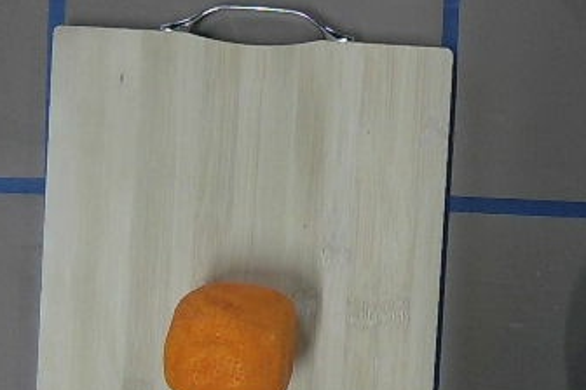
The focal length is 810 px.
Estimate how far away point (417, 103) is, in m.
0.49
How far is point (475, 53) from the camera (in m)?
0.50
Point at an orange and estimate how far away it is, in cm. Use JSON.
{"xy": [232, 345], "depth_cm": 42.7}
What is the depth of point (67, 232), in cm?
49.4
